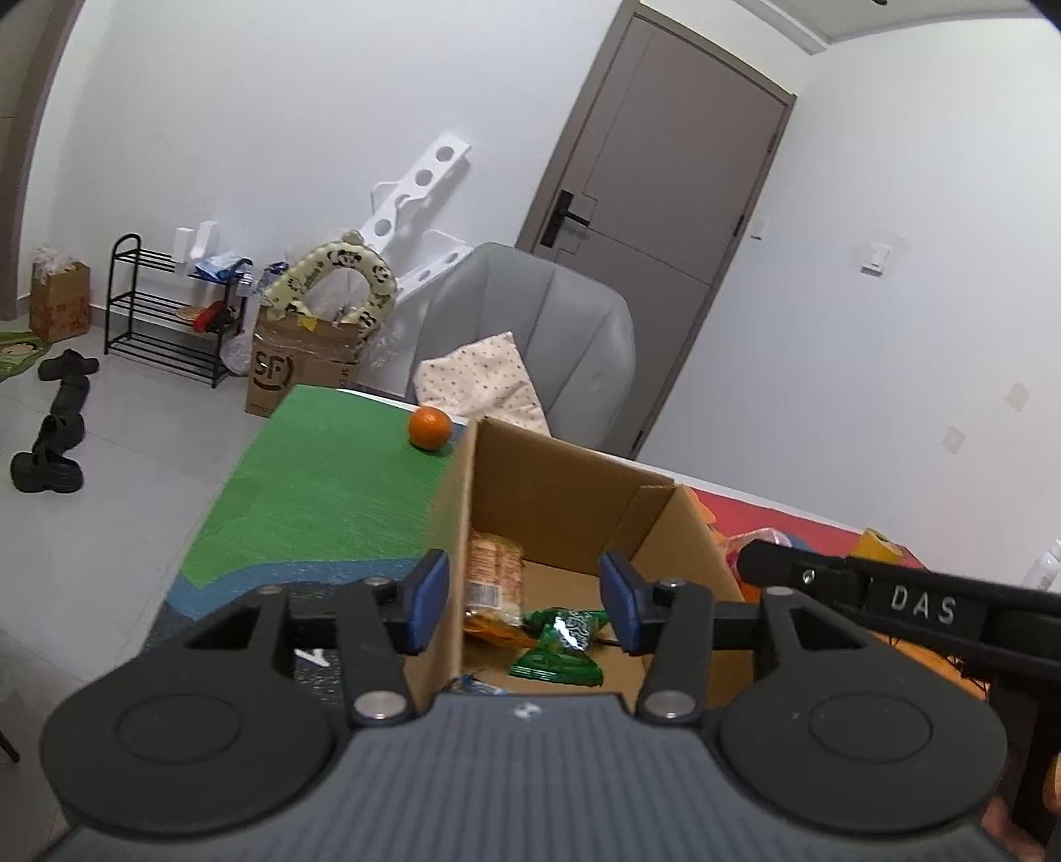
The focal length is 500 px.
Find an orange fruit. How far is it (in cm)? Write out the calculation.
Pixel: (430, 428)
Opposite edges: (424, 452), (435, 408)
Span in pixels = √((435 - 424)² + (452 - 408)²) = 45 px
Physical span ≈ 4.3 cm
Distance = focal length × physical span / span in pixels = 500 × 4.3 / 45 = 47.8 cm
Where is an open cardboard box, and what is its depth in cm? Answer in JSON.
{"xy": [564, 485], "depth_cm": 34.2}
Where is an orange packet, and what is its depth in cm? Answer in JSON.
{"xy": [495, 571], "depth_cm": 29.1}
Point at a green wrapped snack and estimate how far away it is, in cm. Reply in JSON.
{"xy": [564, 640], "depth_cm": 26.3}
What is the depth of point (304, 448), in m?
0.388
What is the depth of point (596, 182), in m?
1.728
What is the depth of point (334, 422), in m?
0.444
